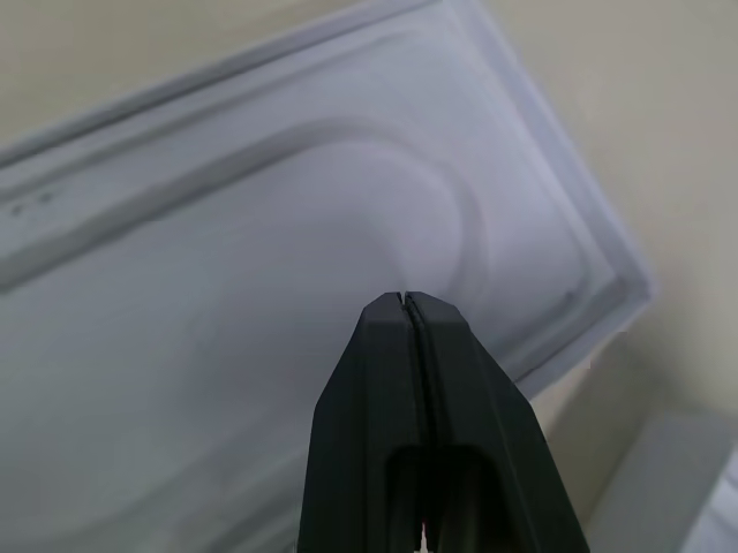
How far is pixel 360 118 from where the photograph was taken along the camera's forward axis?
0.107 m

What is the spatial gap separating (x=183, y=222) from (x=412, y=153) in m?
0.055

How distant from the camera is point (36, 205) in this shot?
0.086 m

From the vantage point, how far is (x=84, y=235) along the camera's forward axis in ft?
0.289

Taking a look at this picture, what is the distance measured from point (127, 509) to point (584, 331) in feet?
0.339

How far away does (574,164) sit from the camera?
116 mm

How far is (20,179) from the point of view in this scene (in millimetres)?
87

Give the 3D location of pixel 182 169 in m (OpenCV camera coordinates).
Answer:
(-0.037, -0.022, 0.094)

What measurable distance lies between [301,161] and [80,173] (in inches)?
1.74

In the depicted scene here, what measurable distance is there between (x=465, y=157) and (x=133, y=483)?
0.099 m

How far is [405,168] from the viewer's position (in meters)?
0.108

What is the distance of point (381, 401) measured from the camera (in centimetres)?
6.2

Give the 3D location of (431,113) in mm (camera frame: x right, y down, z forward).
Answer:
(17, -40, 113)

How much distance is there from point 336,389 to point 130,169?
61mm

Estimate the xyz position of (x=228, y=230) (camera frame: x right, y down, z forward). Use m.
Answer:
(-0.028, -0.010, 0.096)

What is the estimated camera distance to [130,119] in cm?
9.2

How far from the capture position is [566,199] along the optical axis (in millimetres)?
113
